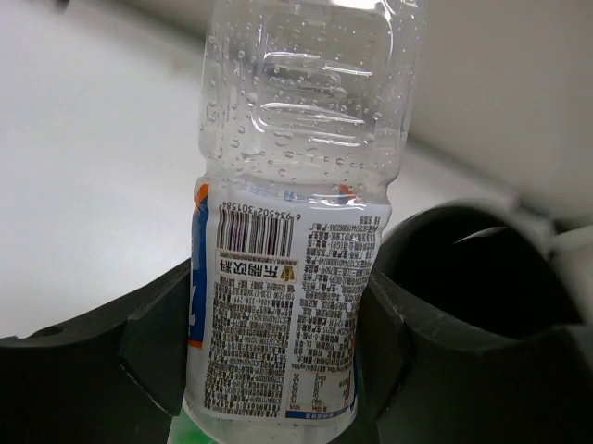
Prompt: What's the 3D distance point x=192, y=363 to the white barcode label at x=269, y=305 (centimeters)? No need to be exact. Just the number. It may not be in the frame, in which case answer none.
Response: 3

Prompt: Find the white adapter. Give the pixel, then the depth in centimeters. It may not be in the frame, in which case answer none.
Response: none

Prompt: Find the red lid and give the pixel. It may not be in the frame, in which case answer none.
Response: none

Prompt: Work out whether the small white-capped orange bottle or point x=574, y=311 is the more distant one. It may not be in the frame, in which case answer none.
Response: none

